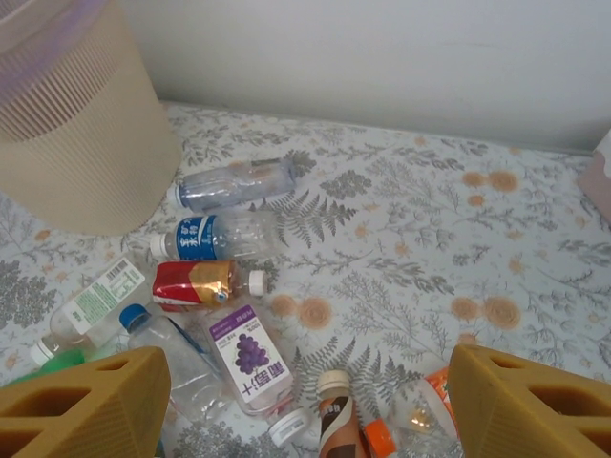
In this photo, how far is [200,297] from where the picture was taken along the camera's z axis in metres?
0.431

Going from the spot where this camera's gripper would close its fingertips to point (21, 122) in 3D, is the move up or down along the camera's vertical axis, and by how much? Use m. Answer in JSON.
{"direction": "up", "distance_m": 0.139}

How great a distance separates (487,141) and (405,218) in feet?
0.651

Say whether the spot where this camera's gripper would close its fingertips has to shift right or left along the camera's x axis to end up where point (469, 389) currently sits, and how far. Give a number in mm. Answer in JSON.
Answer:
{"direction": "right", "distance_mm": 36}

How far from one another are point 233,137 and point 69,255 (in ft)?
1.023

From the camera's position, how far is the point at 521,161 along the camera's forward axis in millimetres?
549

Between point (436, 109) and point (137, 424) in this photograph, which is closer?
point (137, 424)

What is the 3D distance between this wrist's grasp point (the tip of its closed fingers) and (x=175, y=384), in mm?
338

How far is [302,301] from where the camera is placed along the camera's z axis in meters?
0.466

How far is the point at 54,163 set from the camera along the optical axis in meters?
0.422

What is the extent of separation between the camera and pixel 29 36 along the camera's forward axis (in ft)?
1.072

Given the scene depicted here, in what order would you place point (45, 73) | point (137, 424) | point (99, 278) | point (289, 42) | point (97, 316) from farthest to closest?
point (289, 42) → point (99, 278) → point (97, 316) → point (45, 73) → point (137, 424)

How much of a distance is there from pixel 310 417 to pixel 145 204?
36.4cm

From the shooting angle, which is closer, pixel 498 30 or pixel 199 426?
pixel 199 426

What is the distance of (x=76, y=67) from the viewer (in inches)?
14.84

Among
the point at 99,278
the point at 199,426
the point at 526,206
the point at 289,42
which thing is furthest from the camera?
the point at 289,42

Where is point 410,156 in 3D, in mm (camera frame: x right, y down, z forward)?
(159, -110, 578)

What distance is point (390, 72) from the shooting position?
0.592 m

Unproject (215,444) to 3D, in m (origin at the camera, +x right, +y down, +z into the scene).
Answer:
(-0.094, 0.223, 0.386)

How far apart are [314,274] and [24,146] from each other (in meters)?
0.354

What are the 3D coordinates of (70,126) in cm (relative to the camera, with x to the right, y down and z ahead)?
(-25.3, -10.9, 39.8)

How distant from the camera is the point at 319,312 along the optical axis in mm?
454

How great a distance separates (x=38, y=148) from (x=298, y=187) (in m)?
0.324

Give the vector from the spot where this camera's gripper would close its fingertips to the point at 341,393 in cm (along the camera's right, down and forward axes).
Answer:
(3.4, 12.9, 27.7)

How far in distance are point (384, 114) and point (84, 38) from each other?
458mm

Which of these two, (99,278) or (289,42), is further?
(289,42)

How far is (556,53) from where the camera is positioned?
497mm
